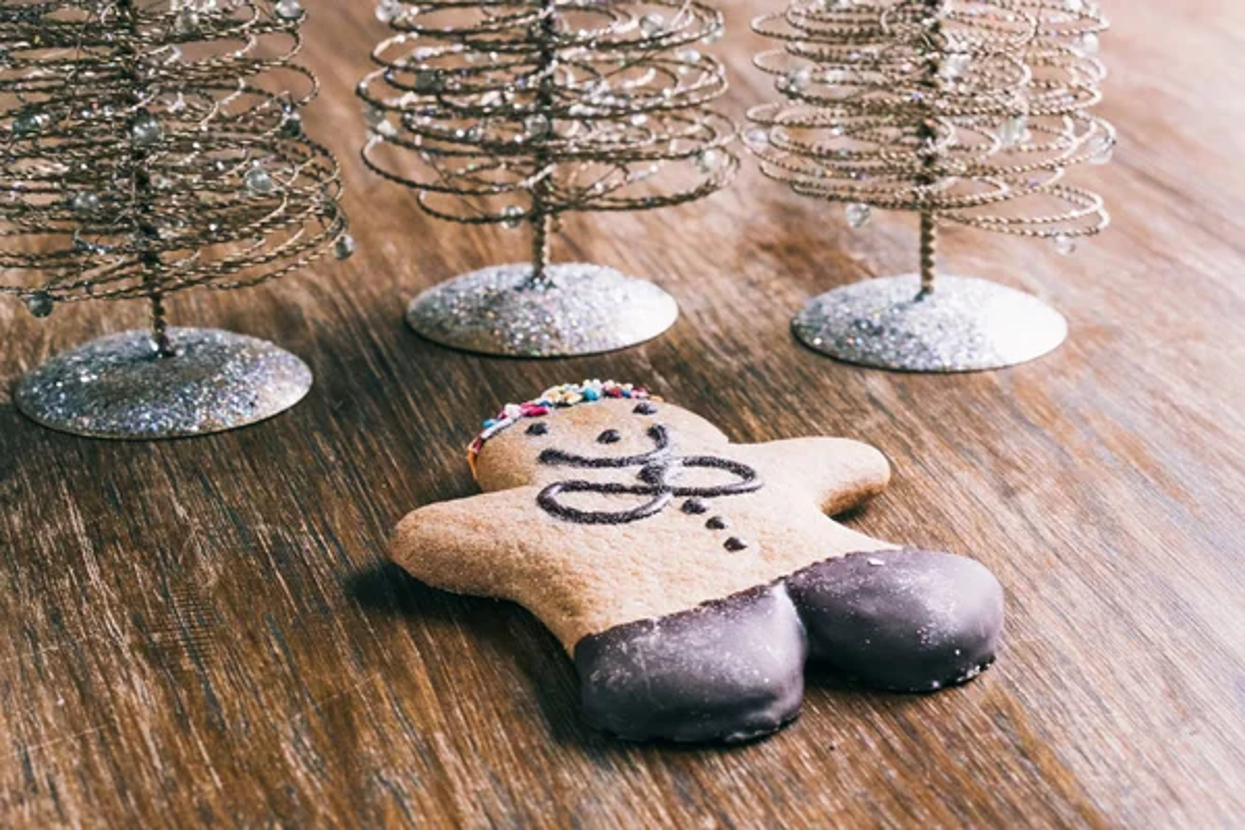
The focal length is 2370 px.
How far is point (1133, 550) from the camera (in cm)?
42.8
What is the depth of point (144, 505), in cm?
44.5
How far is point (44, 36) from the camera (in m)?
0.449
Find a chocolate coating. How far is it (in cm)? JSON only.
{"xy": [779, 638], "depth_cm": 38.3}
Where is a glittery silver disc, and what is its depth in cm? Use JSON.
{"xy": [162, 384], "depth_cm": 48.2}
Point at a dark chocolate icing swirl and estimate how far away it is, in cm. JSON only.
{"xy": [648, 478], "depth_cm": 42.7}
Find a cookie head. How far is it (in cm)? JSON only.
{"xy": [584, 434], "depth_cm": 44.3}
